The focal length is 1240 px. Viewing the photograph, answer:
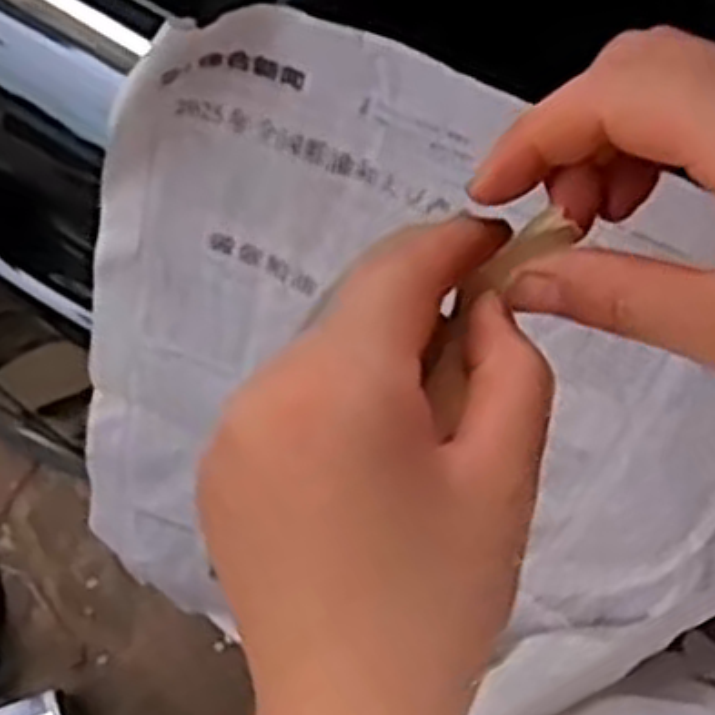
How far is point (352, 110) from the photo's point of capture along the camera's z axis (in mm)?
473

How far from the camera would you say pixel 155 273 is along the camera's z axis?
56.4 centimetres

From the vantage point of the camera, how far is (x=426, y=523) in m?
0.276

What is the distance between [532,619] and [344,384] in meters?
0.385

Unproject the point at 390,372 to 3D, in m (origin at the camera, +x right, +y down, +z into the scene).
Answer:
(0.007, 0.003, 0.279)

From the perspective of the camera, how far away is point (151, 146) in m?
0.511

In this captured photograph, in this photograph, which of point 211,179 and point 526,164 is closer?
point 526,164

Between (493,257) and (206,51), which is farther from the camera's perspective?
(206,51)

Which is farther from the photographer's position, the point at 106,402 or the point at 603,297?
the point at 106,402

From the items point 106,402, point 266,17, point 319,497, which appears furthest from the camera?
point 106,402

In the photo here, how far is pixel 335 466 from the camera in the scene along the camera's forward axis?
0.270 meters

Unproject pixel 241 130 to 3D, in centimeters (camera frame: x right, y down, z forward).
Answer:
(-4.5, -8.9, 49.4)

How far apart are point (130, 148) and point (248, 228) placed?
0.188 feet

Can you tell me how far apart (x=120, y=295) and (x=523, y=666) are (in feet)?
0.848

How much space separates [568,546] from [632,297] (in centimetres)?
28.2

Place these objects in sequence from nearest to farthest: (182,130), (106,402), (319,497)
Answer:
(319,497), (182,130), (106,402)

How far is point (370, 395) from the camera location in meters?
0.274

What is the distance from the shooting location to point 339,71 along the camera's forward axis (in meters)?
0.460

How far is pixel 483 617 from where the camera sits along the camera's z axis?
0.285 m

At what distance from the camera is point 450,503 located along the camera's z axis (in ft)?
0.922

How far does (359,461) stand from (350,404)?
1.2 centimetres

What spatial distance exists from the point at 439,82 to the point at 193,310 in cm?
18.1

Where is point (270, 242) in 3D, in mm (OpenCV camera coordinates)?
(-37, -48, 533)
